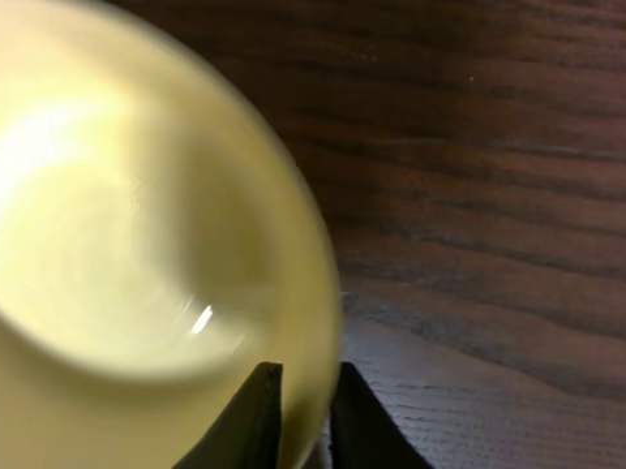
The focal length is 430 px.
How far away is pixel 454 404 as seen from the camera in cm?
13.4

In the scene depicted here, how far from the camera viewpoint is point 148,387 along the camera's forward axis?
12.5 cm

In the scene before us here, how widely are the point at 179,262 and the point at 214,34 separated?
0.07 m

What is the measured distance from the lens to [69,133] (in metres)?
0.11

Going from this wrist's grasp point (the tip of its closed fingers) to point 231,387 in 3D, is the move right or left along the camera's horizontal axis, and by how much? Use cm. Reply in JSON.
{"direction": "left", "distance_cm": 2.0}

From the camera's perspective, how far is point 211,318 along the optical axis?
0.13 m

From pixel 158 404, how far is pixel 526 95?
5.40 inches

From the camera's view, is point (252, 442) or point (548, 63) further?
point (548, 63)

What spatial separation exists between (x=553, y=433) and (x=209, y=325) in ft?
0.37

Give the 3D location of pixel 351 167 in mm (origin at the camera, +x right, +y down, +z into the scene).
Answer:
(11, -19, 120)

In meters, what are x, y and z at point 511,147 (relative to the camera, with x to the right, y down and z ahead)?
(0.055, -0.024, 0.119)

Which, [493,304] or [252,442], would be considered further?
[493,304]

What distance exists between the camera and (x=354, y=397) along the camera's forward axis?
7.7 centimetres

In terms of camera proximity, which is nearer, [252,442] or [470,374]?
[252,442]

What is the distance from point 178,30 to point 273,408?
0.10 m

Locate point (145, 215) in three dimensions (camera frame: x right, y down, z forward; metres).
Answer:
(-0.048, -0.005, 0.120)

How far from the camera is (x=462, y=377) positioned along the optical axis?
132mm

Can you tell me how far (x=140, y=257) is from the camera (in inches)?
4.82

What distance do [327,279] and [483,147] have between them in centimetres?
5.7

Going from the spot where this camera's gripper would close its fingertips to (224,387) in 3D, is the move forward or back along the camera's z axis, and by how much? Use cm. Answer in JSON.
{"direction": "forward", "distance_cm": 3.0}

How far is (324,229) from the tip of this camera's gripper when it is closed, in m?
0.05

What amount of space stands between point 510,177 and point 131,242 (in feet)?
0.36

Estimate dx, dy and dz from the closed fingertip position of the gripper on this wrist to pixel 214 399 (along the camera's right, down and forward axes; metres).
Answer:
(-0.025, 0.015, 0.029)

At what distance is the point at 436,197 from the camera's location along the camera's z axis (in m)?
0.12

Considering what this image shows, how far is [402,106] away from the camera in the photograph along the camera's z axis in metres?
0.12
